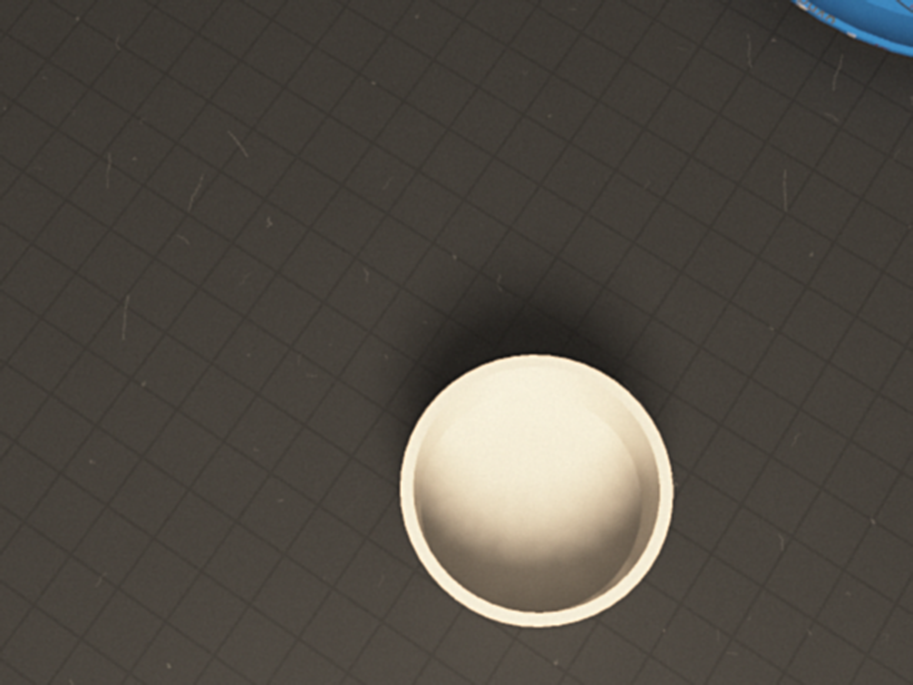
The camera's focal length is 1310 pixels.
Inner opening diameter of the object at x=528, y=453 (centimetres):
8.4 cm
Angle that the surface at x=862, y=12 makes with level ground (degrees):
20°
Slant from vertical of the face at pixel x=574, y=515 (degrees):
90°
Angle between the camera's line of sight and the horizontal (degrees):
75°
